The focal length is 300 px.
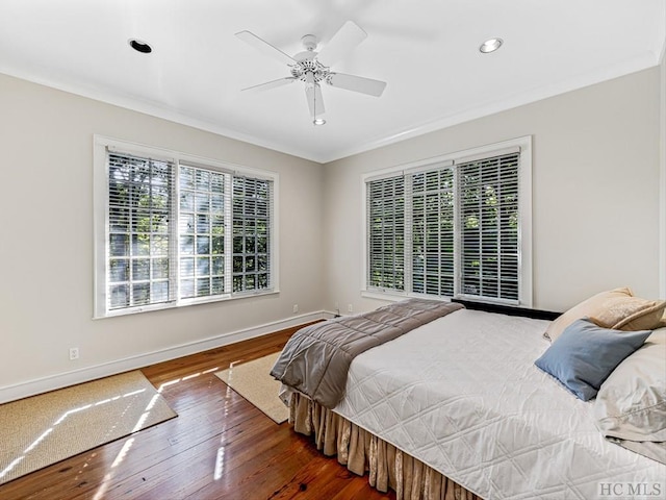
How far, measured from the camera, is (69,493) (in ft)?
5.37

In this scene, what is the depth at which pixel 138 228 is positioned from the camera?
10.6 ft

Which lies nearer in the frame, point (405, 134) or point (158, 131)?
point (158, 131)

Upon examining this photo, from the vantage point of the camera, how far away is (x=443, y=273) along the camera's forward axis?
3729mm

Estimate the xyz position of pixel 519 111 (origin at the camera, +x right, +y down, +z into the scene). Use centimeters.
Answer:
(192, -142, 312)

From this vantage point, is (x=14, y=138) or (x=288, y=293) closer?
(x=14, y=138)

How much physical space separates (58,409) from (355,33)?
138 inches

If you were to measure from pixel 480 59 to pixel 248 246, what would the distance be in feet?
10.8

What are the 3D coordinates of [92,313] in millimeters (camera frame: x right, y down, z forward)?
(-2329, 609, 2939)

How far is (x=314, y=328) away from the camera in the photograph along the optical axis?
7.16 feet

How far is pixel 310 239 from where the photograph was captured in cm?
501

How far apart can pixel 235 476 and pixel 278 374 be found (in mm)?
588

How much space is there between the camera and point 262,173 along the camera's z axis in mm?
4332

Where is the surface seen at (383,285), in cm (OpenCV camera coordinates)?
(73, 52, 441)

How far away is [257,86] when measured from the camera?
236 centimetres

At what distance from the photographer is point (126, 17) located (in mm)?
2041

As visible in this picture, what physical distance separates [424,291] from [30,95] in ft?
14.6

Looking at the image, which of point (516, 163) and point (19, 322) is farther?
point (516, 163)

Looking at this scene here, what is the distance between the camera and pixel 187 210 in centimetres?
359

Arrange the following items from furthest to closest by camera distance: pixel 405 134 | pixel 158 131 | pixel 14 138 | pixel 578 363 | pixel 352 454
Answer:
1. pixel 405 134
2. pixel 158 131
3. pixel 14 138
4. pixel 352 454
5. pixel 578 363

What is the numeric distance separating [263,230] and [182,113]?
174cm

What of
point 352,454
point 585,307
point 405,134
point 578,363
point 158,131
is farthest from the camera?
point 405,134

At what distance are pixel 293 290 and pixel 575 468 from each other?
13.1 ft
